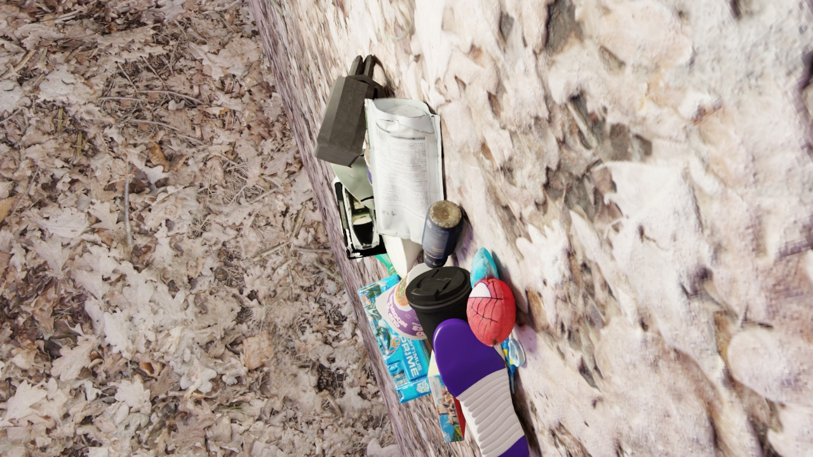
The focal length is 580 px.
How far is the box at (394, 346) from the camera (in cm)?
119.4
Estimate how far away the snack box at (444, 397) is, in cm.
109.9
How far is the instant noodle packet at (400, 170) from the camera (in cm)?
94.1
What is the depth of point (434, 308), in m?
0.893
